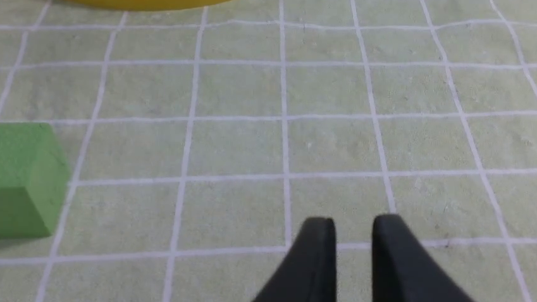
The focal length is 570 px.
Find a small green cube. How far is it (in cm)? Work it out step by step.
Position in the image: (0, 187)
Opposite edges: (1, 123), (1, 238)
Span in the image = 238 - 123 = 115 px
Real span ≈ 4.7 cm
Distance from the camera = focal length · real span / span in the image = 570 · 4.7 / 115 = 23.3 cm
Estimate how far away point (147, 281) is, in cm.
23.1
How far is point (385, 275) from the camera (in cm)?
9.8
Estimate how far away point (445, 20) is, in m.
0.372
